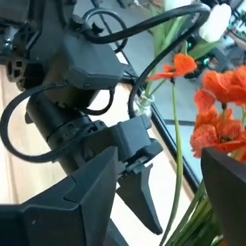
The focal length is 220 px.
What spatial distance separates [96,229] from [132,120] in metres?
0.147

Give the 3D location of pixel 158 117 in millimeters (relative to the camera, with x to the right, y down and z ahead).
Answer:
(98, -14, 603)

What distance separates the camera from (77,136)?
9.35 inches

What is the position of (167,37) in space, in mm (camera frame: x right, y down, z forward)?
(69, -132, 337)

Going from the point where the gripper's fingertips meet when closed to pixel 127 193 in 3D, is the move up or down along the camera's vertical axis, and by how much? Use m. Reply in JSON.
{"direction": "down", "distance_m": 0.068}

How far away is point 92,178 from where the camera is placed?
0.074m

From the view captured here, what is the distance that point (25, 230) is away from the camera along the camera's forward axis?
3.8cm

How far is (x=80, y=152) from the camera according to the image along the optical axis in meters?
0.239

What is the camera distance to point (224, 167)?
7.9 cm

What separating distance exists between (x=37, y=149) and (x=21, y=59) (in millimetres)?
188

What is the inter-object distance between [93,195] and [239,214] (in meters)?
0.049

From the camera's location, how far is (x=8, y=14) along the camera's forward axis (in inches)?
16.07

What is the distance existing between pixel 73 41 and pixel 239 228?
19.6 cm

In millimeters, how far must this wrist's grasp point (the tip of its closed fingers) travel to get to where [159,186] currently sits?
374

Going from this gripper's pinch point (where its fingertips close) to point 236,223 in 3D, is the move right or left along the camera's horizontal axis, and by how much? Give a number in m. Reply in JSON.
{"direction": "right", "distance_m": 0.018}

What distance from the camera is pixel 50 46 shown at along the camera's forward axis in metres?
0.263

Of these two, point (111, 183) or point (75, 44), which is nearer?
point (111, 183)

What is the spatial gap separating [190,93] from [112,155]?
9.820ft

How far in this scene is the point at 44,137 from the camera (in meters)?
0.258

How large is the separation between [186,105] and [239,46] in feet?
3.883

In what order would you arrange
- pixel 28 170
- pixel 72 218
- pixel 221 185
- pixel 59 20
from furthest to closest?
pixel 28 170
pixel 59 20
pixel 221 185
pixel 72 218

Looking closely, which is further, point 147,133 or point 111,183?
point 147,133

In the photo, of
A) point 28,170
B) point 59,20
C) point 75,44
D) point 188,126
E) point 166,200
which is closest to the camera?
point 75,44

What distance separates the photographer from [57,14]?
0.824ft

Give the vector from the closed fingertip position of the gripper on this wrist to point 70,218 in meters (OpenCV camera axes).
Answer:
(-0.033, 0.006, -0.053)

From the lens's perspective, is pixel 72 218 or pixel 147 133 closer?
pixel 72 218

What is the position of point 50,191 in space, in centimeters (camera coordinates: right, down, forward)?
(-2.1, 2.0, 6.7)
